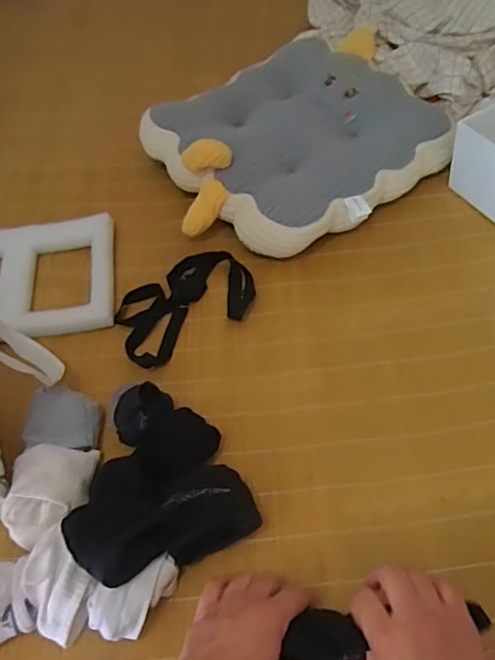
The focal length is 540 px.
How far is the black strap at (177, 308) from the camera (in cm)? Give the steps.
Opposite edges: (124, 349), (252, 275)
True size ≈ 21.0 cm
Size in pixels = √((252 − 124)² + (349 − 275)²) = 148 px
Distance from the camera = focal length × true size ÷ size in pixels = 540 × 21.0 ÷ 148 = 76.6 cm
